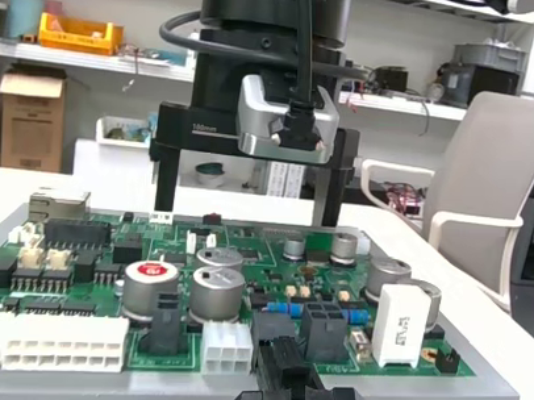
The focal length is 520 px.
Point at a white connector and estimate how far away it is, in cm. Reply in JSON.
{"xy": [220, 348], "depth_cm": 16.0}
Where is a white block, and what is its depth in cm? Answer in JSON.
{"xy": [401, 319], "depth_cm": 18.0}
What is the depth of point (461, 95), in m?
2.932
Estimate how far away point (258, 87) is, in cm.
26.7
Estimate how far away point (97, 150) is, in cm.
241.0
